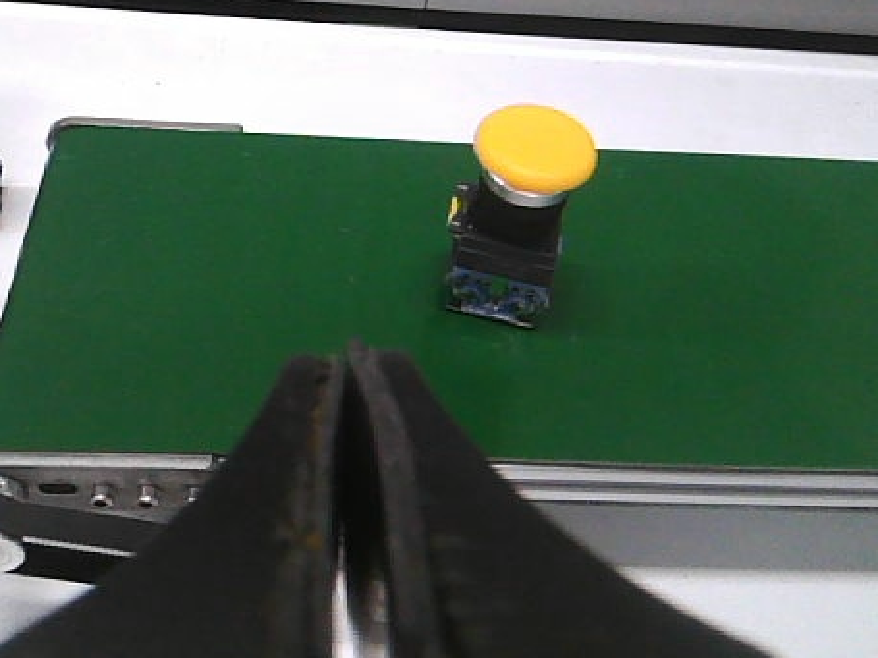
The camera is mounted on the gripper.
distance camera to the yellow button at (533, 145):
29.4 centimetres
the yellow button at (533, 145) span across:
3.7 centimetres
